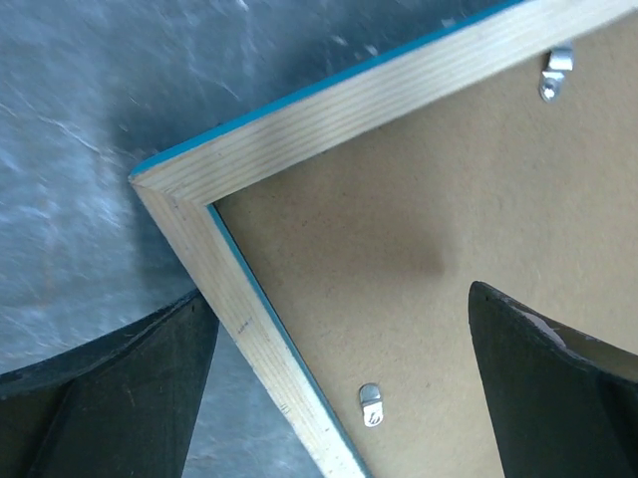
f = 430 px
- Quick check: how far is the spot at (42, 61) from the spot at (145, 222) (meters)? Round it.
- Around 0.05 m.
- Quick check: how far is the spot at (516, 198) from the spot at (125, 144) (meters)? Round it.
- Around 0.13 m.
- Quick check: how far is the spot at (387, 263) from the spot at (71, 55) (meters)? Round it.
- Around 0.11 m.
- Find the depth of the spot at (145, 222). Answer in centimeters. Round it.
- Around 14 cm.
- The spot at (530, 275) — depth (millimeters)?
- Around 167 mm.
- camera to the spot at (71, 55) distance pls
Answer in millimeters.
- Around 119 mm.
